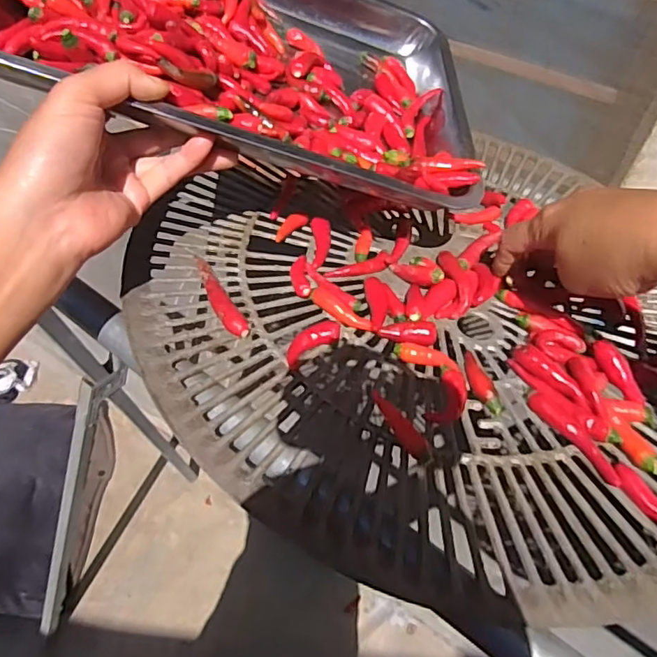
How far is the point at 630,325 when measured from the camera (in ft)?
1.361

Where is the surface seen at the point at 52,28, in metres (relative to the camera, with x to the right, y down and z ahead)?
(-0.166, -0.180, 0.298)

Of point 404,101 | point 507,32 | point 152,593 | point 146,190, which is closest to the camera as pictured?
point 146,190

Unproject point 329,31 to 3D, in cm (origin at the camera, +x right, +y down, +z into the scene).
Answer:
(0.1, -27.8, 47.5)

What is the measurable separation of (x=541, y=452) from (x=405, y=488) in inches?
3.39

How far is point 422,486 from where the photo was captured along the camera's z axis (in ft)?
1.033

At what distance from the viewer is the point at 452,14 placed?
87.4cm

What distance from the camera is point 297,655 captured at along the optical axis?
143.7cm

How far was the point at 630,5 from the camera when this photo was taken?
697mm

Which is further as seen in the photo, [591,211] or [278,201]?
[278,201]

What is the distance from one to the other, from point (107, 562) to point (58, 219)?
1.479m

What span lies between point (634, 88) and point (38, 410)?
1.737 meters

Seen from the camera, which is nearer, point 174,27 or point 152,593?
point 174,27

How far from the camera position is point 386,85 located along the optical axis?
1.469 feet

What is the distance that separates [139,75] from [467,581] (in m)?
0.297

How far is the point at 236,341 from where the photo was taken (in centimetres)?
34.7

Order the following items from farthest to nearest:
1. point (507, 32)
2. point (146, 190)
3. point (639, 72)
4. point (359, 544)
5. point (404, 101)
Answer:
point (507, 32) > point (639, 72) > point (404, 101) > point (146, 190) > point (359, 544)

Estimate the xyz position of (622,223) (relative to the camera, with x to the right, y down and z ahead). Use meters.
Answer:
(0.145, -0.055, 0.278)

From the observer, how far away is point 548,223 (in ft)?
1.092

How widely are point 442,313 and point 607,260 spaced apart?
0.127m

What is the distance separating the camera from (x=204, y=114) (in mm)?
304

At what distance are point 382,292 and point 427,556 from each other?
168mm

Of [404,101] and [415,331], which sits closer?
[415,331]
